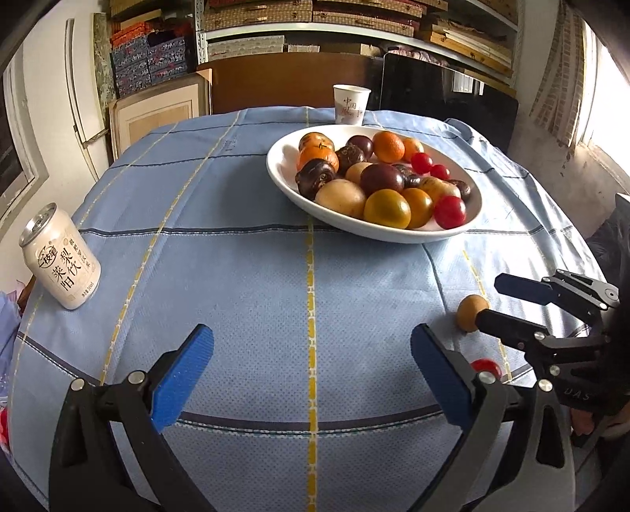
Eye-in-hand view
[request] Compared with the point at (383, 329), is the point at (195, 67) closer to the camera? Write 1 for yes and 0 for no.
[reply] 0
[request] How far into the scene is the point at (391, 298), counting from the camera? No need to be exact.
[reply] 7 inches
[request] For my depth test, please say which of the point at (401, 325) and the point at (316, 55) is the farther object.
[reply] the point at (316, 55)
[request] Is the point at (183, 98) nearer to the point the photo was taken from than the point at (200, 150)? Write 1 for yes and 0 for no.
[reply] 0
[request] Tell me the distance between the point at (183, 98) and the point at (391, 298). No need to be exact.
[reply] 51 inches
